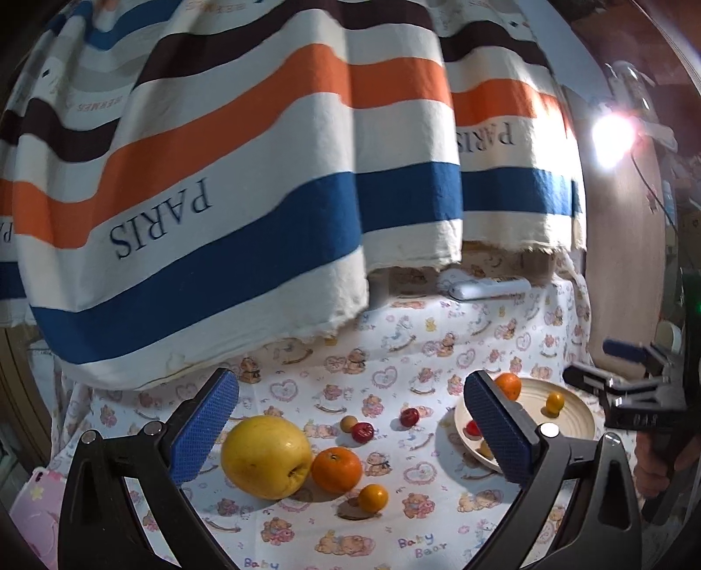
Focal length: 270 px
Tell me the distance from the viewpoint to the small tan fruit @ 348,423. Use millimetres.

It's roughly 304mm from the lens.

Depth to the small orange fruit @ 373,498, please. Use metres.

The camera is 0.186m from the small orange fruit @ 373,498.

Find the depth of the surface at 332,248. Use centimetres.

That's 19.7cm.

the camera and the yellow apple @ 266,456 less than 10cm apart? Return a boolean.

False

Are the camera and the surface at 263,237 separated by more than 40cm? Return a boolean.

False

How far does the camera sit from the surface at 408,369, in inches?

I'd say 13.7in.

